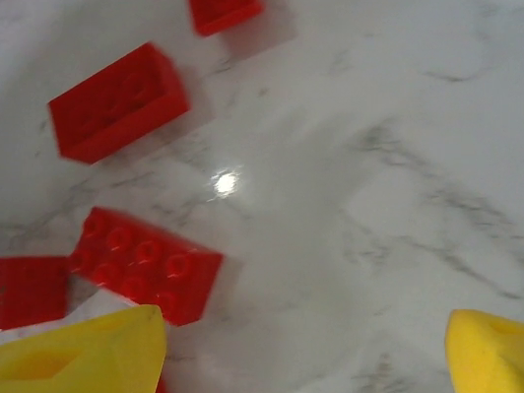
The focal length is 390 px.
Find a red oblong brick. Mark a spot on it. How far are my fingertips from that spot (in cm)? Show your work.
Where the fingertips would meet: pixel (305, 328), depth: about 9.3 cm
Red oblong brick: pixel (146, 265), depth: about 16.2 cm
Ahead = object depth - fingertip depth = 16.2 - 9.3 = 6.9 cm
Right of the fingertips: about -6.6 cm
Down from the fingertips: about 0.0 cm
Distance = sqrt(ahead^2 + right^2 + down^2) = sqrt(6.9^2 + (-6.6)^2 + 0.0^2) = 9.5 cm
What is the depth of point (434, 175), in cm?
15.8
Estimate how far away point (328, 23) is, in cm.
18.3
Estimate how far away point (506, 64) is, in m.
0.16
